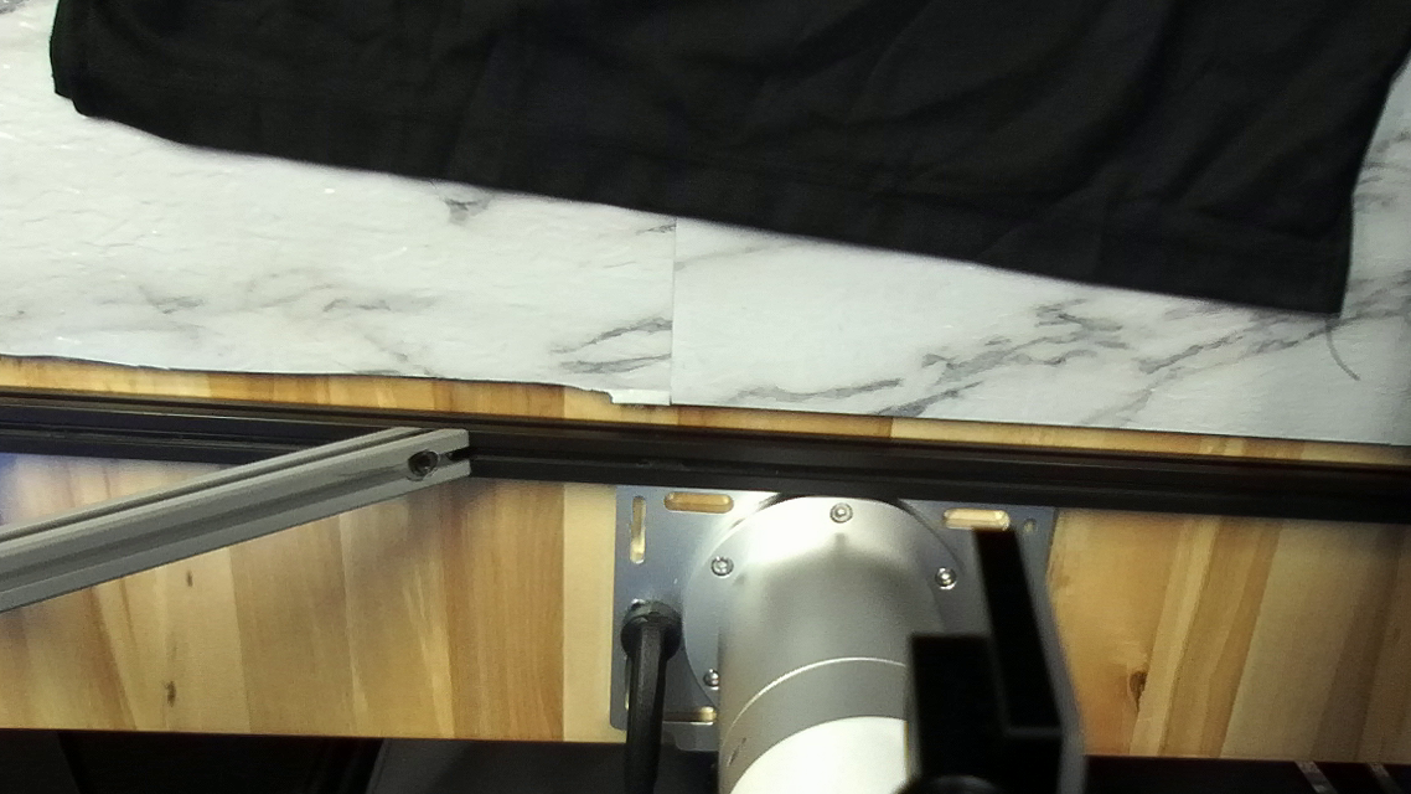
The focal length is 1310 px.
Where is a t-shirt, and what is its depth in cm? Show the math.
Pixel: (1034, 75)
Edge pixels: (62, 94), (1385, 94)
Size in pixels = 1385 - 62 = 1323 px
Real size ≈ 47.1 cm
Depth = focal length · real size / size in pixels = 1310 · 47.1 / 1323 = 46.6 cm
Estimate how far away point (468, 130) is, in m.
0.466
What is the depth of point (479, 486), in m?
0.540
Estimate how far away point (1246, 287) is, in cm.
51.6
